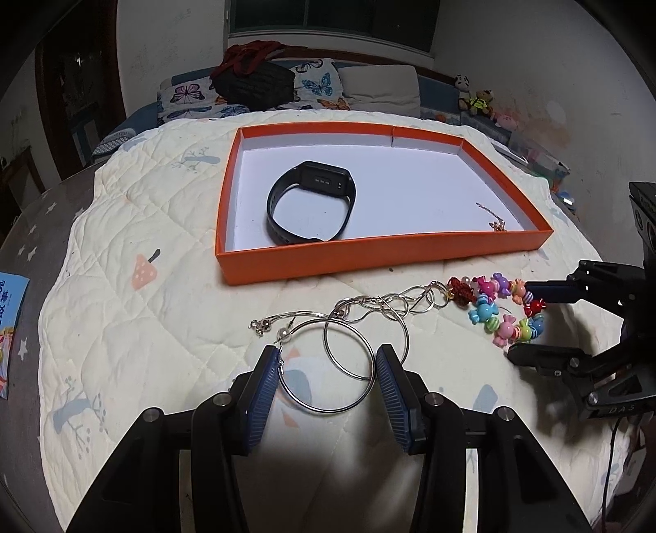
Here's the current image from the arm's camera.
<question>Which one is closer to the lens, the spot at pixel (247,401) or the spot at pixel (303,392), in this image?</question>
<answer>the spot at pixel (247,401)</answer>
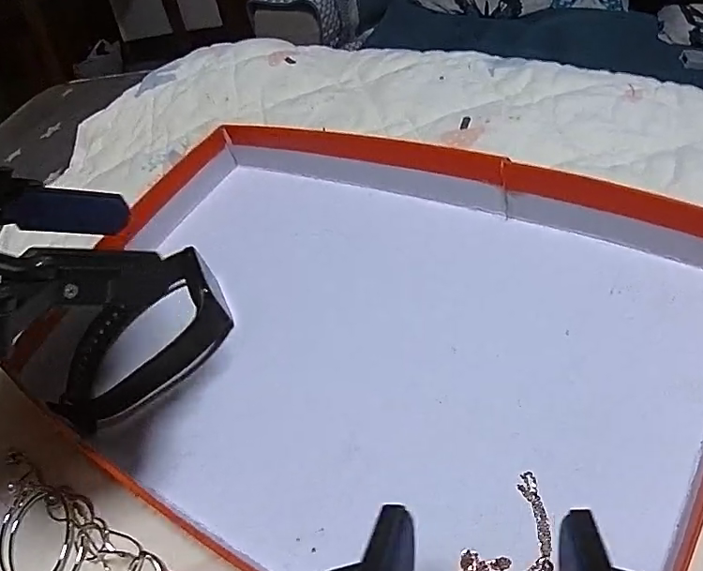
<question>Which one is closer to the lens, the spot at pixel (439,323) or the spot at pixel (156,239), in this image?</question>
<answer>the spot at pixel (439,323)</answer>
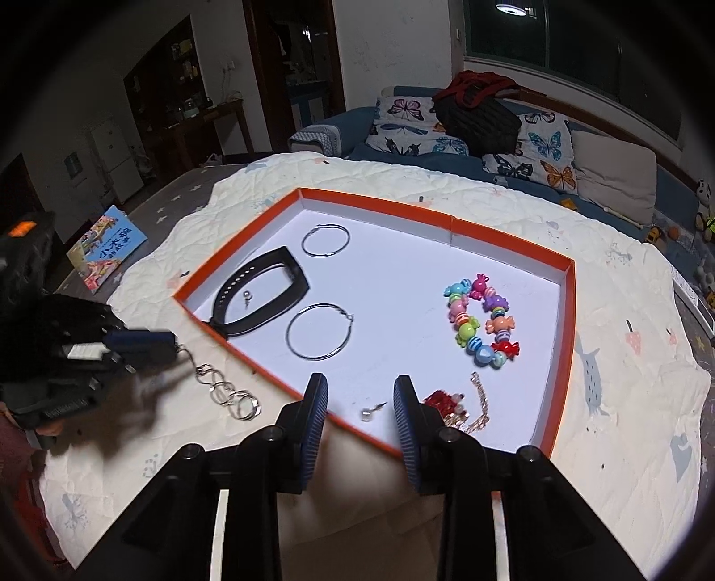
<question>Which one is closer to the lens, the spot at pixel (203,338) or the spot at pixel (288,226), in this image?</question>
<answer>the spot at pixel (203,338)</answer>
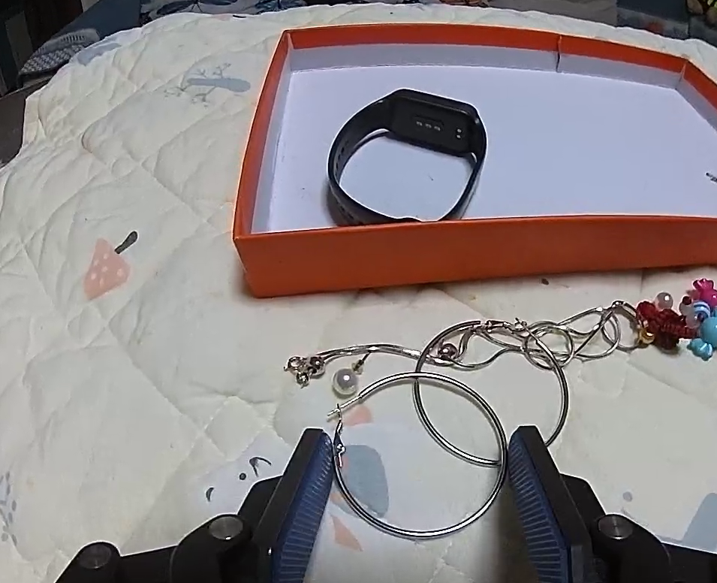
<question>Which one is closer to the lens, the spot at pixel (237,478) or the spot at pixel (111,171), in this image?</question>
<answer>the spot at pixel (237,478)</answer>
